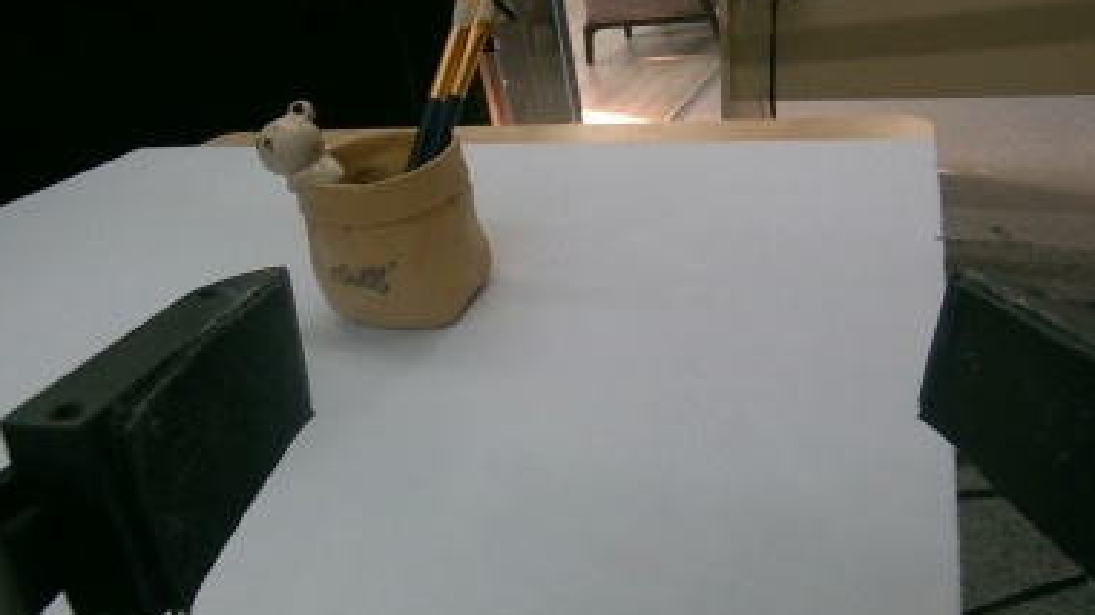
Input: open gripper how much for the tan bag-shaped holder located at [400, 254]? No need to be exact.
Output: 3 in
